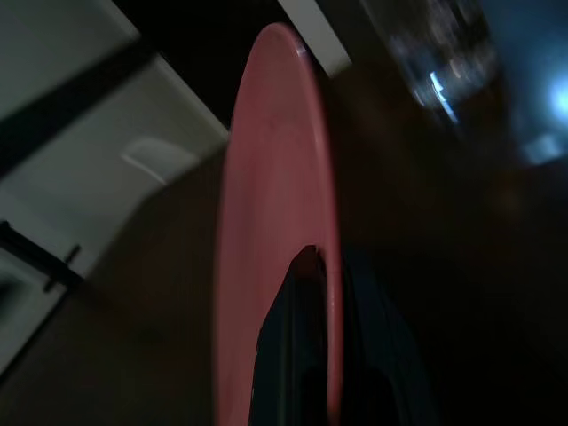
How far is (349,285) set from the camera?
0.262ft

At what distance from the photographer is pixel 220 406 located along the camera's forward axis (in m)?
0.214

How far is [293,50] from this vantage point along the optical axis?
0.104m

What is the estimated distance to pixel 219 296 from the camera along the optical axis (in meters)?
0.238

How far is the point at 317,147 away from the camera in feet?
0.263

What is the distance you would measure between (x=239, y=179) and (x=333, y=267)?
0.154m

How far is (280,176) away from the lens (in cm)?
16.8

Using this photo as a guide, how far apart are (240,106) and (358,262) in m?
0.132

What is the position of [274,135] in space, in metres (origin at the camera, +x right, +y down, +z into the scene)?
(-0.004, -0.035, 0.171)

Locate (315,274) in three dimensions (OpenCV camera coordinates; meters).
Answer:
(0.007, 0.016, 0.085)

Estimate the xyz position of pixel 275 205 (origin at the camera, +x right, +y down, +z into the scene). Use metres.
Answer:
(-0.004, -0.001, 0.175)

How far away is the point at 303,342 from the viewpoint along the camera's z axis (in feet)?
0.228

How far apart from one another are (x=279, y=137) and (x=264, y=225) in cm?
5.0

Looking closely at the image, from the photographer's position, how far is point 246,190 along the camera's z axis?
8.48 inches

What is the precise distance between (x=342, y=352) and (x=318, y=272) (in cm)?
2.2

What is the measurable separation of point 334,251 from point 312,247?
0.026 m

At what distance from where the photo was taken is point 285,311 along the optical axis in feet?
0.250
